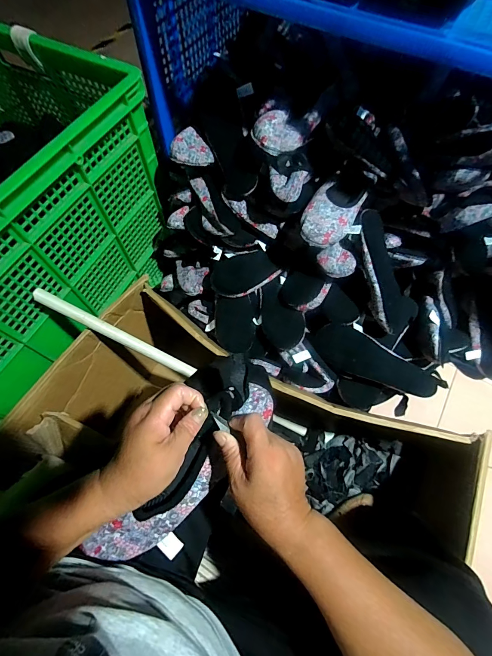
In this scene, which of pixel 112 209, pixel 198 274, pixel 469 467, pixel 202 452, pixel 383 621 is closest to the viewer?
pixel 383 621

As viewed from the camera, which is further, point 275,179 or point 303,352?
point 303,352

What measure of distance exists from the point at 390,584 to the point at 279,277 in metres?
0.612

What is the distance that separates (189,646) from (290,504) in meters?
0.133

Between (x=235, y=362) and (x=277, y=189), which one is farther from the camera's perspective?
(x=277, y=189)

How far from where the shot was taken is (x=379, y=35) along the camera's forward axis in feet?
1.491

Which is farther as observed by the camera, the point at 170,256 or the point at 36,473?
the point at 170,256

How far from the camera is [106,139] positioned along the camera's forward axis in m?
0.614

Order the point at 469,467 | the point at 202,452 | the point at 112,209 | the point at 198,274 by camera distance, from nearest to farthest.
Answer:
the point at 202,452
the point at 469,467
the point at 112,209
the point at 198,274

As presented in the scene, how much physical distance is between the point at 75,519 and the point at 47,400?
40.7cm

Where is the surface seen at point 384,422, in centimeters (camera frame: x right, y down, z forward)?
(24.1, 16.5, 57.0)

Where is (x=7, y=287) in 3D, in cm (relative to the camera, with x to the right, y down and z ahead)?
(-41.0, -7.0, 56.1)

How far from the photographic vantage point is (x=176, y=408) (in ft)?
1.079

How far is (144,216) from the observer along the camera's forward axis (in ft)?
2.663

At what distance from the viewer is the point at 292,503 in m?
0.318

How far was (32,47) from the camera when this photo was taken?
0.671 m

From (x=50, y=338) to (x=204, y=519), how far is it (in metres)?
0.483

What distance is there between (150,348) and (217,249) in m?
0.283

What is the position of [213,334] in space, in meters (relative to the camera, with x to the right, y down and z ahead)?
(-0.077, 0.016, 0.763)

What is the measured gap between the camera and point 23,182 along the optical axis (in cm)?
50.3

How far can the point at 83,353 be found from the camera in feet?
2.157

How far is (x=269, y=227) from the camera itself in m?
0.740

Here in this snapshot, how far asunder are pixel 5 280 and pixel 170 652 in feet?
1.856
